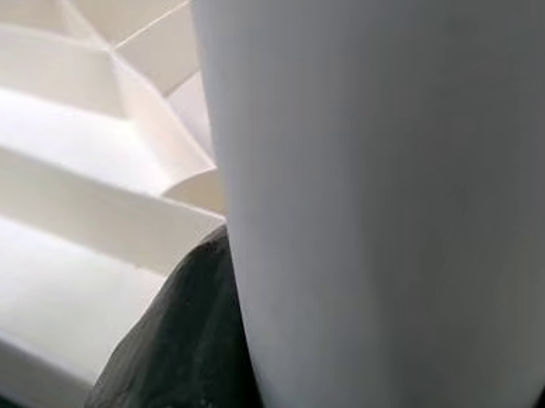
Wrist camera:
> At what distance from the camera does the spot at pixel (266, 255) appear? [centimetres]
5.4 centimetres.
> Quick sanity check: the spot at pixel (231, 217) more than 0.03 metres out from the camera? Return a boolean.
True
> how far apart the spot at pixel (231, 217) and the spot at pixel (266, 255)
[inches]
0.3 inches.
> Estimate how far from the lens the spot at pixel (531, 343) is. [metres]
0.053 metres.
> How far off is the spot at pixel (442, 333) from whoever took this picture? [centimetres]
5.0 centimetres.
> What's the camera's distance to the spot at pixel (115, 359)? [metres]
0.065 metres.
